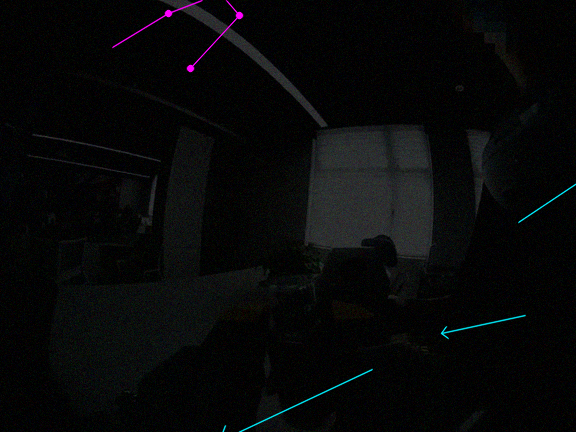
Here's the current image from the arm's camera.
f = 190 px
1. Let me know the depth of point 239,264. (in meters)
3.33 m
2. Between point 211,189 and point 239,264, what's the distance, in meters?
1.77 m
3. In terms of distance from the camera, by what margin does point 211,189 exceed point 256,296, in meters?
2.86 m
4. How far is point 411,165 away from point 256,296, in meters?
2.39 m
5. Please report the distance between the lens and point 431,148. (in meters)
1.90 m
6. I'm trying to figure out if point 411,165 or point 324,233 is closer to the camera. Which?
point 411,165
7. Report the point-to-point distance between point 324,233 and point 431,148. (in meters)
1.97 m
